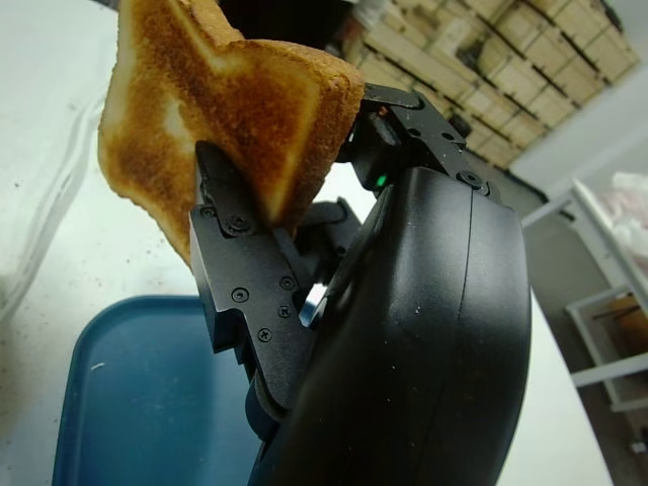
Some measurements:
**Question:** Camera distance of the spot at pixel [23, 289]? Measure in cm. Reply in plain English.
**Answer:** I'd say 16.9 cm.

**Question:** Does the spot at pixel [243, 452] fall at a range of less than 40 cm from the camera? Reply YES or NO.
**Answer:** YES

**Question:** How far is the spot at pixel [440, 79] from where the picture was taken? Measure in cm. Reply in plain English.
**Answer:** Close to 222.7 cm.

